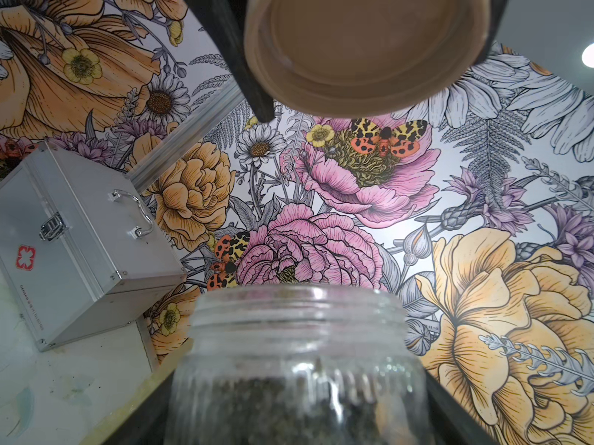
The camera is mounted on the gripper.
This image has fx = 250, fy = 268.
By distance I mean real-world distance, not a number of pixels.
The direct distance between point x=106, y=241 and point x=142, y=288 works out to 8.7 centimetres.
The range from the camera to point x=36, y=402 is 31.3 centimetres.
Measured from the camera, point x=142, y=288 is 40.4 centimetres away.
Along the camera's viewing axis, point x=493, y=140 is 46.0 centimetres out.
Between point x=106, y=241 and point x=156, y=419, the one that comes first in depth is point x=156, y=419.
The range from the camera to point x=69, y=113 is 50.4 centimetres.
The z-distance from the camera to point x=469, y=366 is 36.8 centimetres.
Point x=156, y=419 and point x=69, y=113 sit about 64.9 centimetres from each other.
